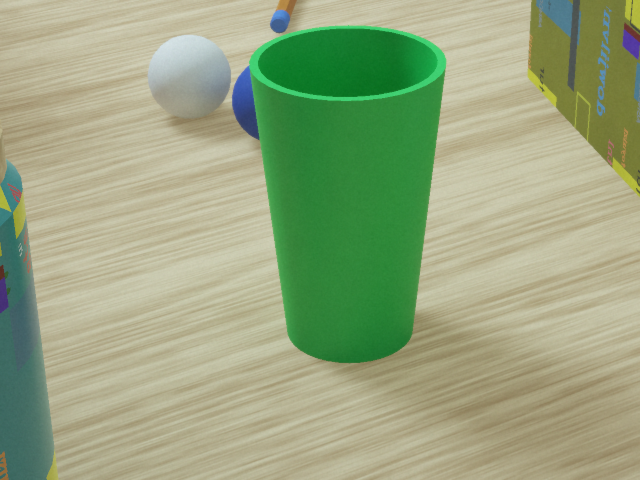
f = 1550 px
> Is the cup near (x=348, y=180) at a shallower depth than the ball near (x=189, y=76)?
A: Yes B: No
A: Yes
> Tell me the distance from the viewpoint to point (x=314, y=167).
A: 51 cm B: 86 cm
A: 51 cm
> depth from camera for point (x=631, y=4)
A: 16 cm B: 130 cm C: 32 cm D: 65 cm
D: 65 cm
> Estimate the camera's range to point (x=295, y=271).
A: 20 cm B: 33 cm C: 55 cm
C: 55 cm
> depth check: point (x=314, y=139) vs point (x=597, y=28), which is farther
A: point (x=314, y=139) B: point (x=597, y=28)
B: point (x=597, y=28)
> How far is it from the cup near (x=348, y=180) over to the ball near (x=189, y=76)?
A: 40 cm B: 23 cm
B: 23 cm
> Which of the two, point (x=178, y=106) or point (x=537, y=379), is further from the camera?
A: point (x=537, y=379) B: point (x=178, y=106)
B: point (x=178, y=106)
